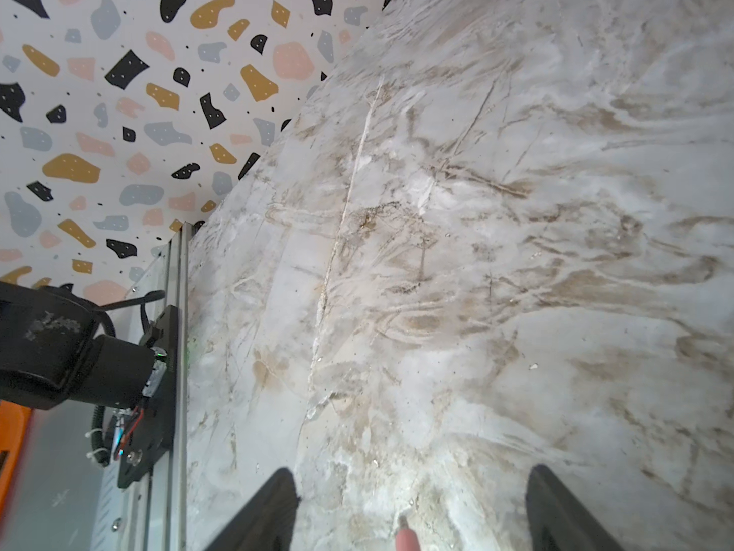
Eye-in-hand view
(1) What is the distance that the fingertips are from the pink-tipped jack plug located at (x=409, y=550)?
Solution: 83mm.
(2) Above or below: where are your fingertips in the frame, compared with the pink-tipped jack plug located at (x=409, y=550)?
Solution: Above.
